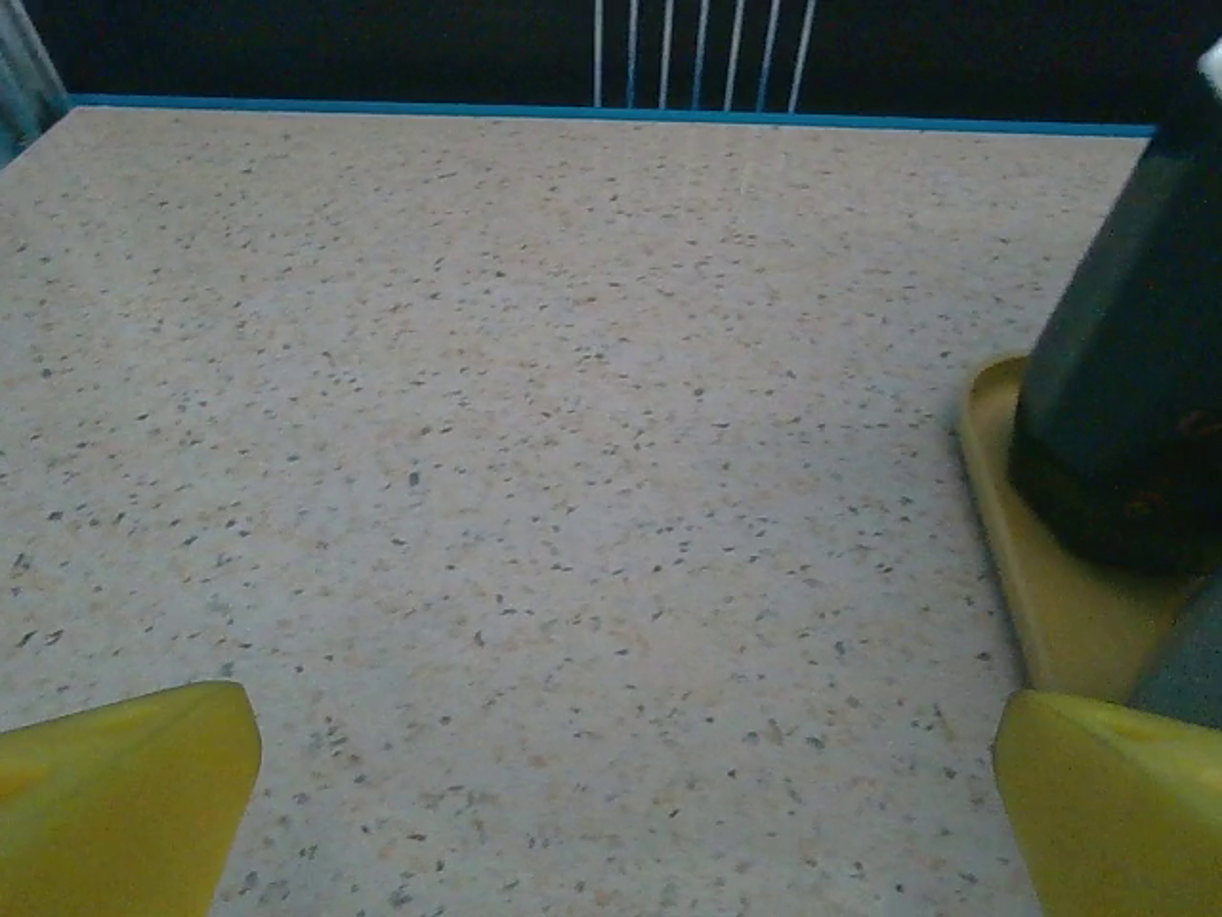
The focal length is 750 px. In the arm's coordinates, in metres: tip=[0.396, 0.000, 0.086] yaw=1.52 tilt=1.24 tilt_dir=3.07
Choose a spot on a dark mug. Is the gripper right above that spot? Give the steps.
Dark mug: pixel (1127, 384)
Going straight down, the gripper lands at: (604, 891)
Offset right in the image ≈ 0.113 m
Offset up in the image ≈ 0.086 m
Image right, in the arm's axes = (cos(yaw), sin(yaw)) = (cos(1.52), sin(1.52)) = (0.051, 0.999)
Image up, in the arm's axes = (-sin(yaw), cos(yaw)) = (-0.999, 0.051)
Move = offset right × image right + offset up × image up = 0.113 × (0.051, 0.999) + 0.086 × (-0.999, 0.051) = (-0.080, 0.117) m
New position = tip + move = (0.396, 0.000) + (-0.080, 0.117) = (0.316, 0.117) m
Distance to move = √((-0.080)² + 0.117²) = 0.142 m
Lined up (within 0.02 m)? 0.142 ≥ 0.02, so no
